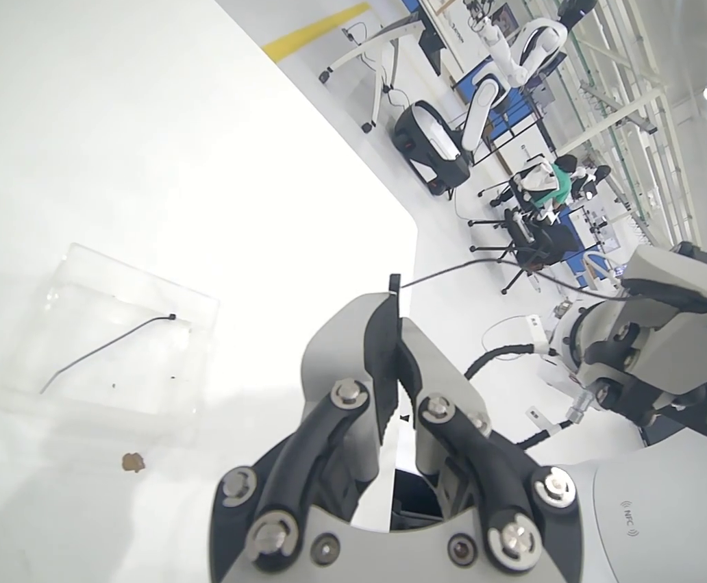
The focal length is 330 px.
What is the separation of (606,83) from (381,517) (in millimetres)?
6790

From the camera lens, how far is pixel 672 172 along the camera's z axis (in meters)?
4.488

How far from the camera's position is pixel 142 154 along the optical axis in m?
0.323

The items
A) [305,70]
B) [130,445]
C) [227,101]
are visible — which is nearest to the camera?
[130,445]

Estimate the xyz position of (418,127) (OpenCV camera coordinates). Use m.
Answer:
(0.505, -1.278, 2.599)

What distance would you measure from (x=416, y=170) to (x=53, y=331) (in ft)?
9.466

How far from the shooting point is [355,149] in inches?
90.49

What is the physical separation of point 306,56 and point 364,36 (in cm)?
136.4

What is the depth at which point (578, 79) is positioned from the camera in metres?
4.832

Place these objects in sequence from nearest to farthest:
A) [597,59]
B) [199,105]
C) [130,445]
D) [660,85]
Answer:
[130,445] → [199,105] → [660,85] → [597,59]

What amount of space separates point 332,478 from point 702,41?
637.8 cm

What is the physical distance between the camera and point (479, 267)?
3.111 m

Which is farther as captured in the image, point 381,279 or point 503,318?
point 503,318

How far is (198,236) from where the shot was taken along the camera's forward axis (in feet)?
1.067

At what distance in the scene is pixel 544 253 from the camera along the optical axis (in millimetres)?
3244

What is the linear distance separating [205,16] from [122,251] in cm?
40.7

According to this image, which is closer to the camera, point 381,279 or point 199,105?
point 199,105

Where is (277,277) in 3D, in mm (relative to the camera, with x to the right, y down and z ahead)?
(-81, -15, 371)

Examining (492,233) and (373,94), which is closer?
(373,94)

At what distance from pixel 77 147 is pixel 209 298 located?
15.4 centimetres

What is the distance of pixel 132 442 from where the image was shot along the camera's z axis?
218mm

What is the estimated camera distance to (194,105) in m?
0.397

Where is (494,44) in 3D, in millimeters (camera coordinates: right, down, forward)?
(880, -1561, 2027)
